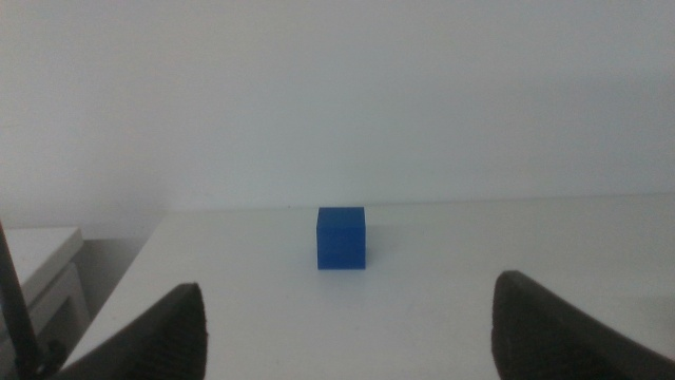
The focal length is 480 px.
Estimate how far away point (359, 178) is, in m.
0.631
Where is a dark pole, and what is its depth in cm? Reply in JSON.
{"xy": [15, 310], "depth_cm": 40.6}
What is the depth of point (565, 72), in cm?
58.3
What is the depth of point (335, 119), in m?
0.600
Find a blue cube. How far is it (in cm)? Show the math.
Position in the image: (341, 222)
Edge pixels: (340, 208), (341, 268)
Apparent span = √((341 − 340)² + (268 − 208)²) = 60 px
Real span ≈ 6.6 cm
Depth = focal length × real span ÷ apparent span = 480 × 6.6 ÷ 60 = 52.8 cm
